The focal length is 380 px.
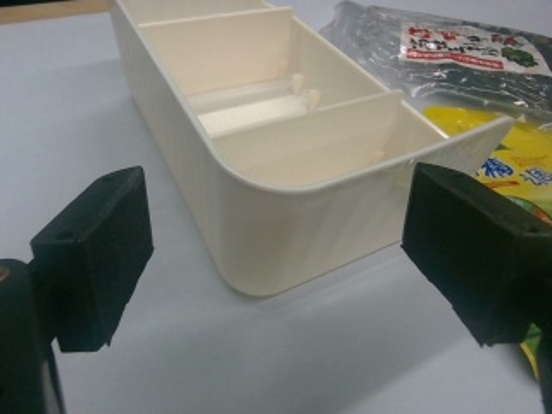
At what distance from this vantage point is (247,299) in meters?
0.187

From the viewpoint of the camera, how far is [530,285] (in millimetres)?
77

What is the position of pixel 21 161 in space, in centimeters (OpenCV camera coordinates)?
(-16.5, -3.0, 23.2)

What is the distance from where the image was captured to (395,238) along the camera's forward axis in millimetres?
212

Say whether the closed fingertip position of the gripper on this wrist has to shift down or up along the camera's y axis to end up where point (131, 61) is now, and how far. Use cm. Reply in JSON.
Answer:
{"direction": "up", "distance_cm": 8.6}

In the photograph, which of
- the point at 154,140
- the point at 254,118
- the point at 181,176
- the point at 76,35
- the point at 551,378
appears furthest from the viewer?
the point at 76,35

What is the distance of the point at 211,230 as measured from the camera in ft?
0.557

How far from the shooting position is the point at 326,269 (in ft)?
0.623

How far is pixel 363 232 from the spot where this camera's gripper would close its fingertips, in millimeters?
76

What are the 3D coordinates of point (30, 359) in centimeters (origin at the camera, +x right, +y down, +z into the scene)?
(-3.4, 2.1, 5.0)

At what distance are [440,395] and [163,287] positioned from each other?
0.451 ft

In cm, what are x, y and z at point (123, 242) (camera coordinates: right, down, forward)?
(-3.5, 0.8, 8.4)

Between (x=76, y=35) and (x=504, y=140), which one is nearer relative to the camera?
(x=504, y=140)

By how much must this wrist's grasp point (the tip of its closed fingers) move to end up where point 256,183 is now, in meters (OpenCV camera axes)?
(-0.005, -0.002, 0.004)

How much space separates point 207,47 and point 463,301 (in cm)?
24.6

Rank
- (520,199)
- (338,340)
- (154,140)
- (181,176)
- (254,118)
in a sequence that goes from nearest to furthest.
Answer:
(338,340)
(181,176)
(520,199)
(154,140)
(254,118)

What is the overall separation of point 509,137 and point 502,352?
17.9 centimetres

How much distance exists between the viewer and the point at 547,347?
72 mm

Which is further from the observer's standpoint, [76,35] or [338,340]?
[76,35]

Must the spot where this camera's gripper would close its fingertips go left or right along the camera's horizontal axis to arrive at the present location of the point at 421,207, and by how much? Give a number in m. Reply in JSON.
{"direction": "right", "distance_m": 0.040}

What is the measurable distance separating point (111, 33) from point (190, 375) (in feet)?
1.118

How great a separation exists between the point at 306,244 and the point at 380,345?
0.071 meters

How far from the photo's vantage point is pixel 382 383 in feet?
0.551

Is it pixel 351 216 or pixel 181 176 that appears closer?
pixel 351 216

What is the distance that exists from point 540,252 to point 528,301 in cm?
1.1

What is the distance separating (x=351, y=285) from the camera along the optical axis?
20.0 centimetres

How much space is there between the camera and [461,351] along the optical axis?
184mm
